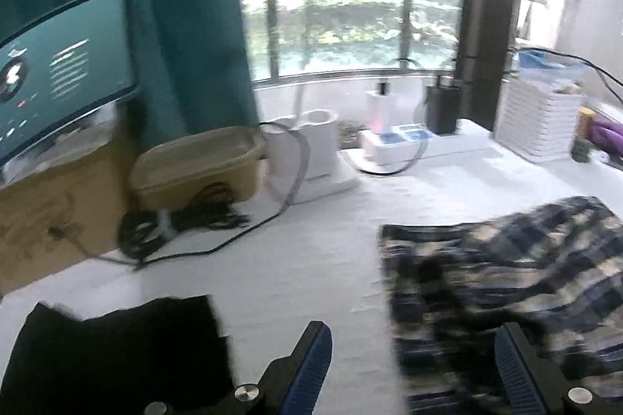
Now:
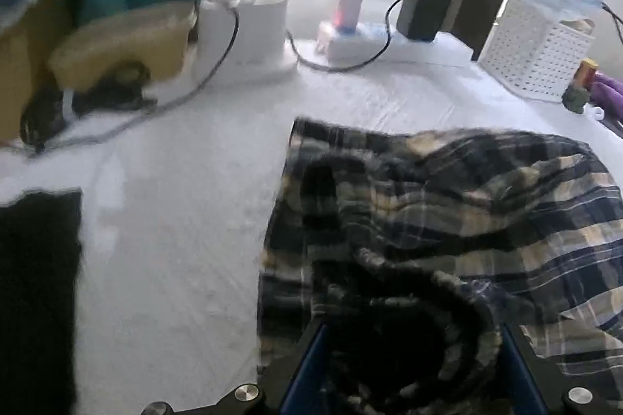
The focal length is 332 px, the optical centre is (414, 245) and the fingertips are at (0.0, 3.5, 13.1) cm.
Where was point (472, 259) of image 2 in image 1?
[530, 302]
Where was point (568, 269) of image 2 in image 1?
[594, 296]
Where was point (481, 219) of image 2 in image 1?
[531, 275]
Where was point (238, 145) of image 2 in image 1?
[337, 249]
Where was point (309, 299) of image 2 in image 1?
[431, 348]
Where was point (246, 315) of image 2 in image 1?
[384, 367]
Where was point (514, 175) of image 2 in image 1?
[545, 240]
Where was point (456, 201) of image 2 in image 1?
[513, 267]
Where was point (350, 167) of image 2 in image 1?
[447, 261]
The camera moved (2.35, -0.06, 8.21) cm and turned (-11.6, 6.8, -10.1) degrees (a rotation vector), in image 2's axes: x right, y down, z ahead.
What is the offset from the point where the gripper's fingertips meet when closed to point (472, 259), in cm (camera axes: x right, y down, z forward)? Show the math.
Same point in image 1: (530, 302)
Lens distortion: too large to triangulate
Depth by eye: about 14.9 cm
Right of the camera = (x - centre x) * depth / focal length = (472 - 414) * 14.9 / 332 = 2.6 cm
Down from the camera = (y - centre y) * depth / focal length = (259 - 245) * 14.9 / 332 = 0.6 cm
From the fingertips = (right, down, depth) - fingertips = (2.6, 0.6, 14.9) - (0.0, 3.5, 13.1) = (2.6, -2.9, 1.8) cm
Is that point where the fingertips would close? no
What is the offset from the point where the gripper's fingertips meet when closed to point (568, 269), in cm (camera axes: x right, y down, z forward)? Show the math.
Same point in image 1: (594, 296)
Lens distortion: too large to triangulate
Depth by eye: about 16.2 cm
Right of the camera: about 8.2 cm
Down from the camera: about 1.2 cm
From the fingertips = (right, down, depth) - fingertips = (8.2, 1.2, 16.2) - (0.0, 3.5, 13.1) = (8.2, -2.3, 3.1) cm
Is that point where the fingertips would close? no
